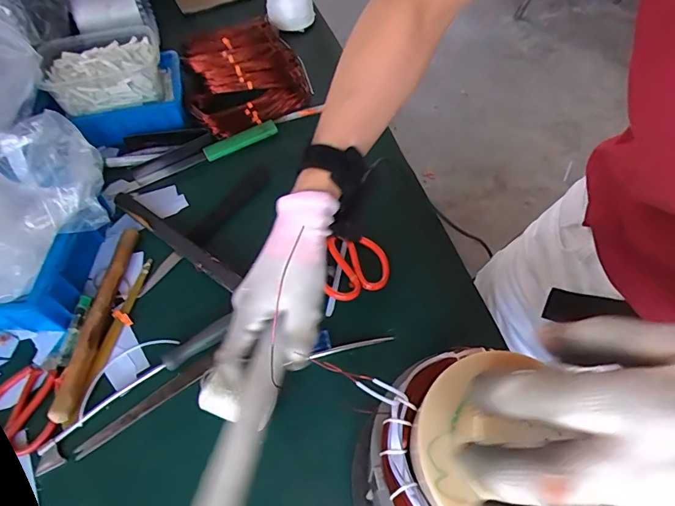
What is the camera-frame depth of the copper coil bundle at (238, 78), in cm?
74.2
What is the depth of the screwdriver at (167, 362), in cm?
48.0
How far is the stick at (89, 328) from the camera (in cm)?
52.8
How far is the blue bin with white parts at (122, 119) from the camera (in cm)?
65.5
